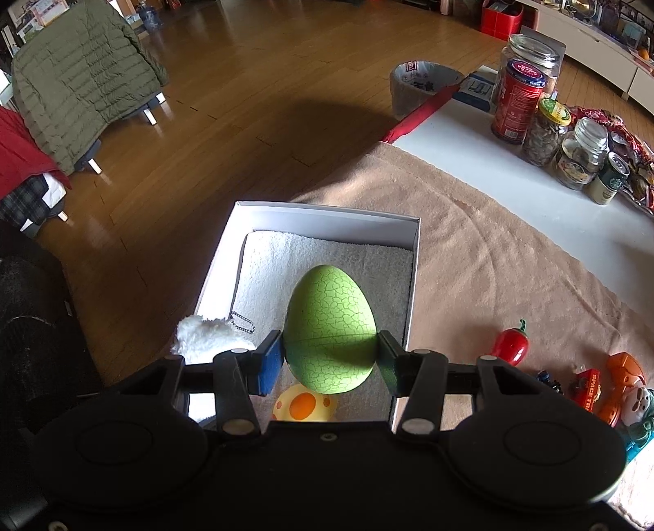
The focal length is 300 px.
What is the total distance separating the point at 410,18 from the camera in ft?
5.00

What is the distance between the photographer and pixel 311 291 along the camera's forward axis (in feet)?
0.44

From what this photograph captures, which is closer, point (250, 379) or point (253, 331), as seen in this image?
point (250, 379)

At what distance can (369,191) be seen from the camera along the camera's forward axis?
1.498 ft

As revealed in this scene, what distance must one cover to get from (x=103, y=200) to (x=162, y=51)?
1934mm

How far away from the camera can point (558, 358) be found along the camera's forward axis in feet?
1.00

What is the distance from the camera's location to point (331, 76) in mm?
1165

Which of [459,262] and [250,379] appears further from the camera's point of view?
[459,262]

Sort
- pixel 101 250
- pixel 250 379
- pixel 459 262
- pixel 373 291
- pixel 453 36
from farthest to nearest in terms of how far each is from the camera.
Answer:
pixel 453 36 > pixel 101 250 > pixel 459 262 > pixel 373 291 > pixel 250 379

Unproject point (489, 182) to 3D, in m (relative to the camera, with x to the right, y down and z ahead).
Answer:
(0.266, -0.143, 0.448)

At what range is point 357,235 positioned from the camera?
0.34 meters

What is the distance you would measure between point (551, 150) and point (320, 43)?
151.2cm

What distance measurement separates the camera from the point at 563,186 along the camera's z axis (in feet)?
1.40

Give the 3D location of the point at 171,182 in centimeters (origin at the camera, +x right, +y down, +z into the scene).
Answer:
(-57.9, -31.2, 98.1)

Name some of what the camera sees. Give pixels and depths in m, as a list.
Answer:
- green crackle-pattern egg [330,327]: 0.125 m

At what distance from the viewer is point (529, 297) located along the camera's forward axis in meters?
0.35

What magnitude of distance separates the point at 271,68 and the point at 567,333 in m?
1.59

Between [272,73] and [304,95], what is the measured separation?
33.2cm
